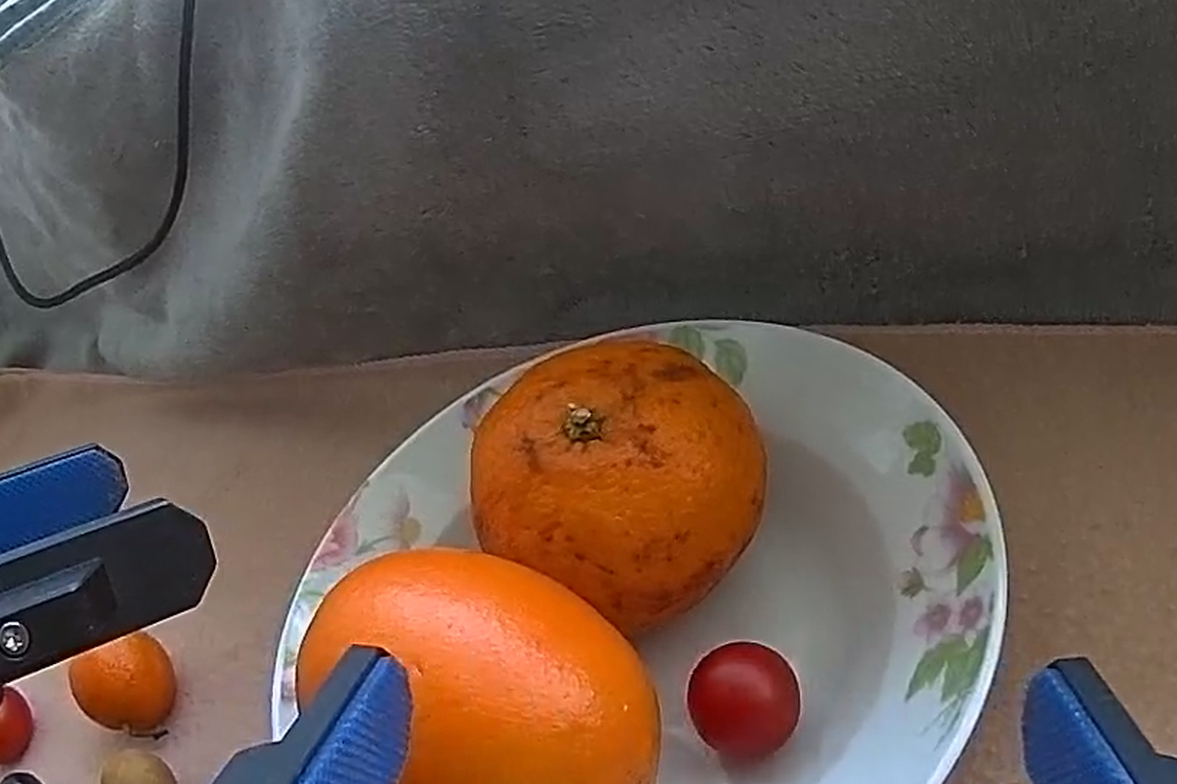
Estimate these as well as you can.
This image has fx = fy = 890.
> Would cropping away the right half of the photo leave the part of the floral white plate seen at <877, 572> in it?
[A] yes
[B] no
[B] no
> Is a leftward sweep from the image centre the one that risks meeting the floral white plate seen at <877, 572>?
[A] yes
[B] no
[B] no
